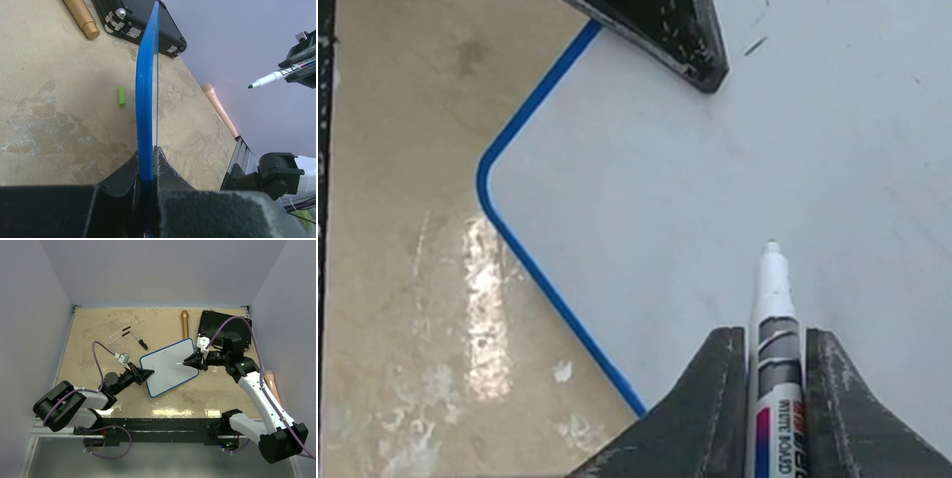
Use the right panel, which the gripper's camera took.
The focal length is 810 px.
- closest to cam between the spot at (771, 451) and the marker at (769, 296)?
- the spot at (771, 451)
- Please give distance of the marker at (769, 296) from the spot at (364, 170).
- 32.2 centimeters
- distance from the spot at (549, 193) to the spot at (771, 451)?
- 23.4 centimeters
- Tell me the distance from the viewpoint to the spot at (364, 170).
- 43.9 centimeters
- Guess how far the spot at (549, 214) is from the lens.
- 34.5 centimeters
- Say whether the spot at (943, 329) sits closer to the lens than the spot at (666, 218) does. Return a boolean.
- true
